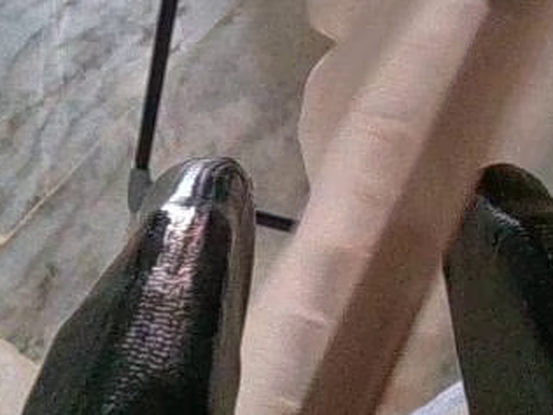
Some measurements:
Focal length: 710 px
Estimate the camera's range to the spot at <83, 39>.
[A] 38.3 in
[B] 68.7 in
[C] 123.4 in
[A] 38.3 in
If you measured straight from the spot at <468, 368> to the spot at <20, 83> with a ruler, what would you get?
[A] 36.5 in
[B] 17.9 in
[A] 36.5 in
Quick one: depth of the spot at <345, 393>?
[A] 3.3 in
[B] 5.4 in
[A] 3.3 in
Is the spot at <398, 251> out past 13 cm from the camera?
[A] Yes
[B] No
[B] No
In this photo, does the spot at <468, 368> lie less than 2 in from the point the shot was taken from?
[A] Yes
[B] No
[B] No
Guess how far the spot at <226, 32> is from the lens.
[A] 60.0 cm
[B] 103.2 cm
[B] 103.2 cm
